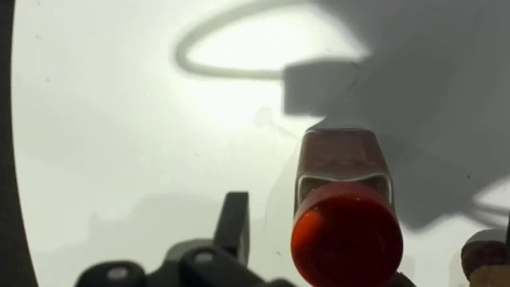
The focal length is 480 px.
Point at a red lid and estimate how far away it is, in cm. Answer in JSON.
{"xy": [347, 233], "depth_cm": 18.5}
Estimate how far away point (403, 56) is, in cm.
27.1
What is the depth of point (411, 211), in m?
0.30
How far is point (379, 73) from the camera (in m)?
0.27
